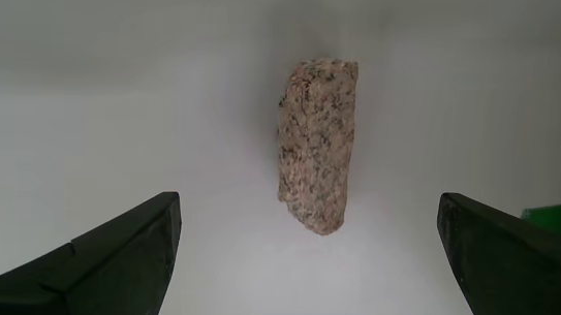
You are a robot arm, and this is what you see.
physical length of the rock:
5.7 cm
the rock width:
2.7 cm
viewer distance to the rock:
12.8 cm
